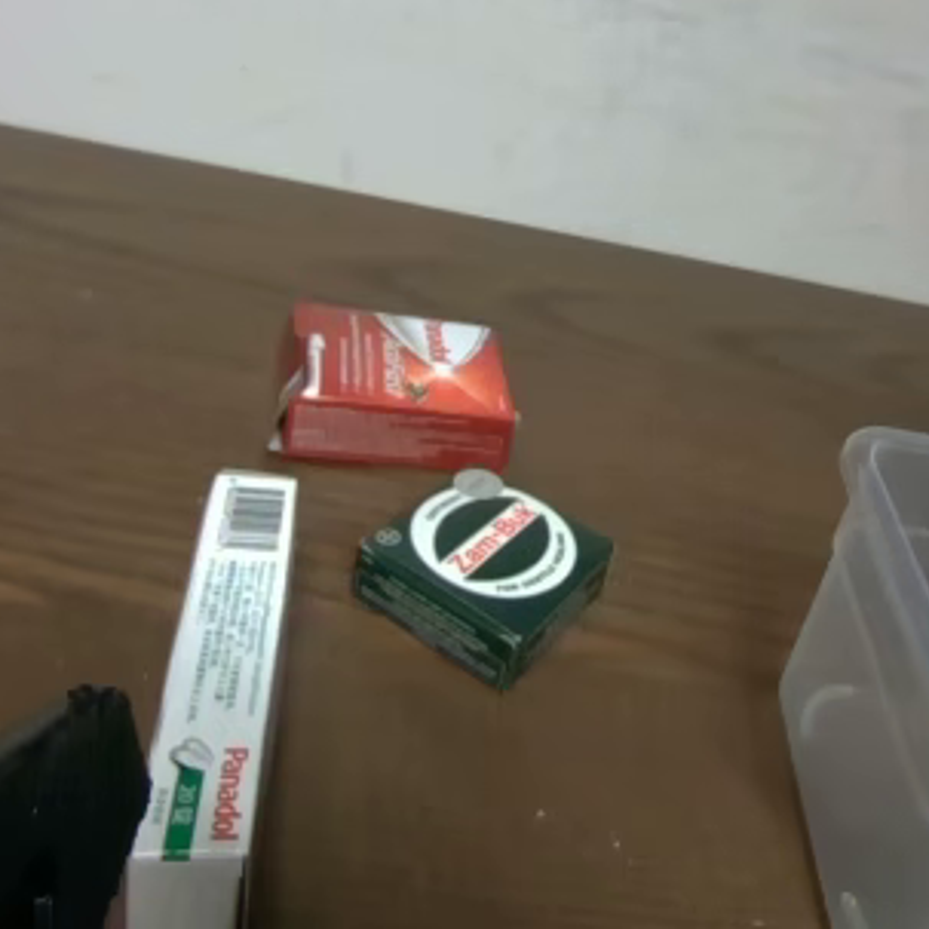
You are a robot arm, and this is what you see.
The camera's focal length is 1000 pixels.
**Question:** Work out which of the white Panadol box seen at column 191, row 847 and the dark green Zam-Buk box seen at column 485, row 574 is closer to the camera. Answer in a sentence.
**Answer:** Between the white Panadol box seen at column 191, row 847 and the dark green Zam-Buk box seen at column 485, row 574, the one that comes first in depth is the white Panadol box.

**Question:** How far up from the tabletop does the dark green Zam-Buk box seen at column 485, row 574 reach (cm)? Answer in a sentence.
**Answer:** The dark green Zam-Buk box seen at column 485, row 574 rises 2.7 centimetres from the tabletop.

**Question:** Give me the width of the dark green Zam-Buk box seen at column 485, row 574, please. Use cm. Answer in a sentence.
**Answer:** Width-wise, the dark green Zam-Buk box seen at column 485, row 574 comes in at 6.5 centimetres.

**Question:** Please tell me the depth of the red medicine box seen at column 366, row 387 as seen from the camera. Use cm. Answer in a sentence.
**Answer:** The red medicine box seen at column 366, row 387 has a depth from the camera of 37.8 centimetres.

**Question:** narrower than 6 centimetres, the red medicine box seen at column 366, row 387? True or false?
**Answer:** false

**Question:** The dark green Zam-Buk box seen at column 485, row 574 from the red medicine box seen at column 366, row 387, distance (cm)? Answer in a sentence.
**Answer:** distance from the dark green Zam-Buk box seen at column 485, row 574 to the red medicine box seen at column 366, row 387 is roughly 9.9 centimetres

